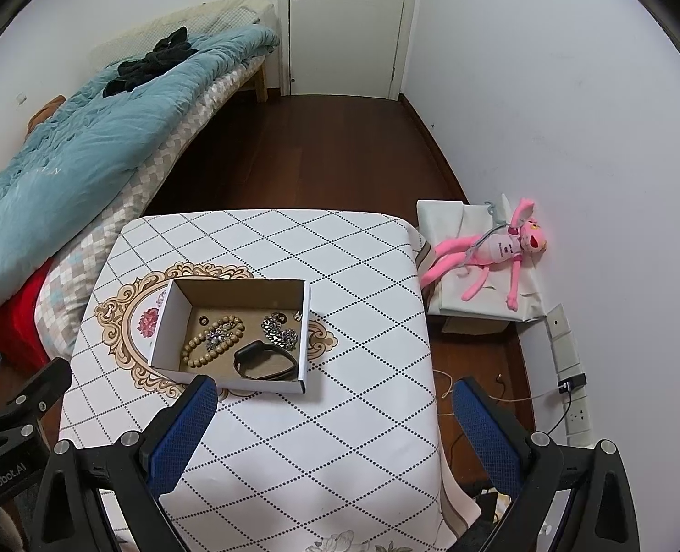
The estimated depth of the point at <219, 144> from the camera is 55.9 inches.
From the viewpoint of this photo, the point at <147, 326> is 13.6 inches away.
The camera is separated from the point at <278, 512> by 9.1 inches.
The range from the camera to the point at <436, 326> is 34.1 inches.
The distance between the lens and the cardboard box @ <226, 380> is 10.5 inches.
